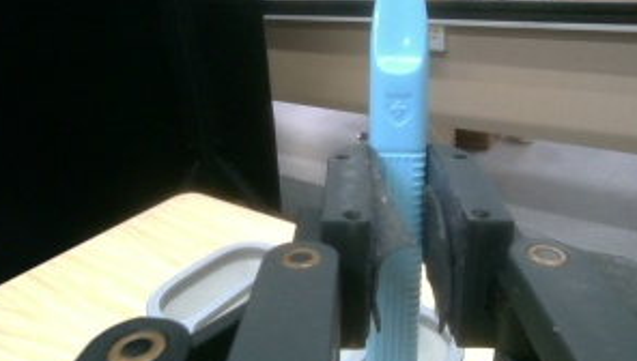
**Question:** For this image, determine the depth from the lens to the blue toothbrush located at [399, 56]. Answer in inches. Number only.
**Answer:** 3.6

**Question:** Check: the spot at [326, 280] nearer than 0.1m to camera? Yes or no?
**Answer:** yes

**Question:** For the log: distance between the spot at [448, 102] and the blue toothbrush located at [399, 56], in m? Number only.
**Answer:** 1.530

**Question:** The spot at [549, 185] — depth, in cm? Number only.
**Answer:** 183.7

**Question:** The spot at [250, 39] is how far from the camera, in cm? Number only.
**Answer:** 129.3

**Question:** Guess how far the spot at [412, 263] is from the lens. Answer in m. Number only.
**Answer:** 0.097

